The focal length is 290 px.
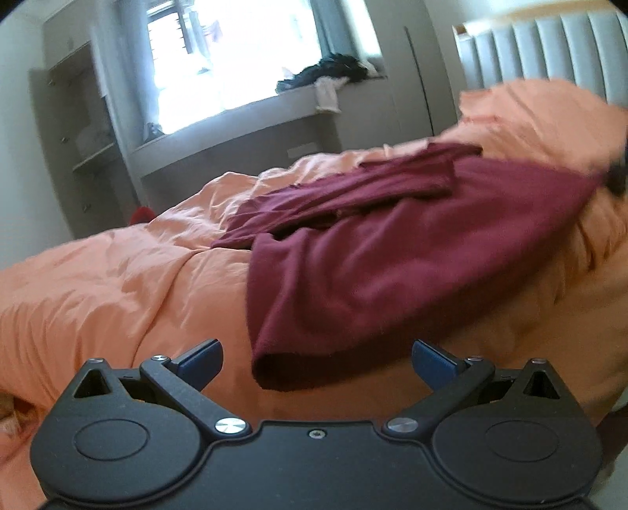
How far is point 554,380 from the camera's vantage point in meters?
0.068

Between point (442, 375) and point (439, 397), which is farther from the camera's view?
point (442, 375)

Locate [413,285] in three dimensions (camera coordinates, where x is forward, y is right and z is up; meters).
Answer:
(0.183, 0.061, -0.008)

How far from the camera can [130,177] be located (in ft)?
4.724

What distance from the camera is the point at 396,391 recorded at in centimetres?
17.7

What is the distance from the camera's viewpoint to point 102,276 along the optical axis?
0.441m

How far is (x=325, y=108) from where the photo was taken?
5.434ft

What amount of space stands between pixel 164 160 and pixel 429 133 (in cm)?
190.0

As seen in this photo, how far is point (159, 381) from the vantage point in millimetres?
77

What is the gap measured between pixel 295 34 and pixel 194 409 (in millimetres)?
3112

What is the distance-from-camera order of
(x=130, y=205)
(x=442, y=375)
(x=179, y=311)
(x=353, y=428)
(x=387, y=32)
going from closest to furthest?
(x=353, y=428) → (x=442, y=375) → (x=179, y=311) → (x=387, y=32) → (x=130, y=205)

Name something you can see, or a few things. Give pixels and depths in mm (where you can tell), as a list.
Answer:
- maroon shirt (393,255): 210 mm
- grey window ledge (243,122)
- padded headboard (550,51)

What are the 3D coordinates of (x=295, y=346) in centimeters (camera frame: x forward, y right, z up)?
(15.9, -1.3, -4.1)

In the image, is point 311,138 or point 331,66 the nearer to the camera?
point 331,66

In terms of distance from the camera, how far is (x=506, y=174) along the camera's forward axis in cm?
29.0

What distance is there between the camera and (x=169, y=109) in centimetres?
200.3

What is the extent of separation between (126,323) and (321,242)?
193 mm

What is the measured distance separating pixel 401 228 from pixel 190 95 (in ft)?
8.535
